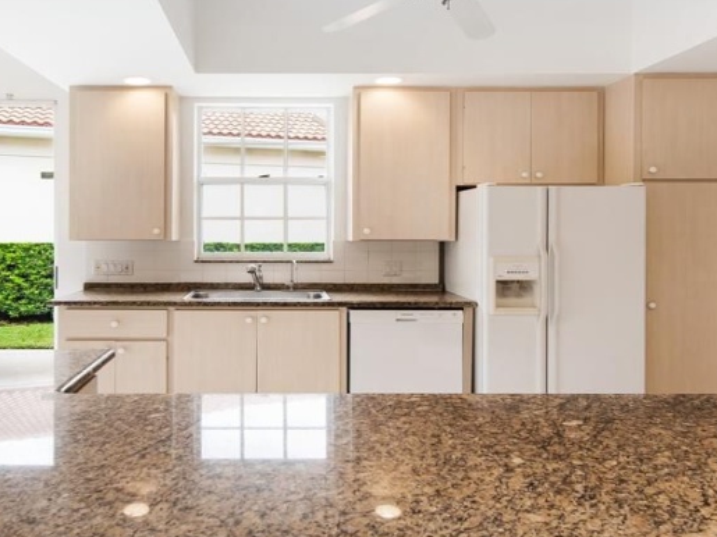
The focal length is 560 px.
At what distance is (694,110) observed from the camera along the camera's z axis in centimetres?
349

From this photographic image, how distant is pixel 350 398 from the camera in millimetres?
1132

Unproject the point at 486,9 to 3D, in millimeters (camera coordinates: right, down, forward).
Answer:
(726, -1523, 3372)

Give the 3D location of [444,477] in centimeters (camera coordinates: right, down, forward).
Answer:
(11, 27, 78)

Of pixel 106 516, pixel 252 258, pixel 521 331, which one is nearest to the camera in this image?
pixel 106 516

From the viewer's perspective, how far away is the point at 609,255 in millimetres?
3289

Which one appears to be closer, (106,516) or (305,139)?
(106,516)

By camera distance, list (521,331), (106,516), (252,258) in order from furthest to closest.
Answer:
(252,258), (521,331), (106,516)

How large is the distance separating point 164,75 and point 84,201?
93cm

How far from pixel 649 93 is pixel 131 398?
134 inches

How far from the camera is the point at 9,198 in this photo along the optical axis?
3.63m

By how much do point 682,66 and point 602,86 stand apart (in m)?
0.45

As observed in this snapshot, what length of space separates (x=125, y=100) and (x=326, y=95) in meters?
1.32

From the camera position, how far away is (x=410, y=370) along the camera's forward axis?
3.32m

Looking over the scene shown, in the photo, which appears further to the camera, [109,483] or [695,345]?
[695,345]

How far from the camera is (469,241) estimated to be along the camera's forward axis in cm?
347

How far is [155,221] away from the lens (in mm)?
3381

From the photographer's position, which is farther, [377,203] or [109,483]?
[377,203]

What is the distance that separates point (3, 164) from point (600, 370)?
3974mm

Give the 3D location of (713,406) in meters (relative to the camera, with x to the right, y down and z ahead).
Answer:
(0.64, 0.25, 1.17)

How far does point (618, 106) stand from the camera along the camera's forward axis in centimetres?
358

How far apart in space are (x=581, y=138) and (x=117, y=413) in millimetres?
3415

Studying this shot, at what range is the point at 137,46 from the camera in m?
2.62
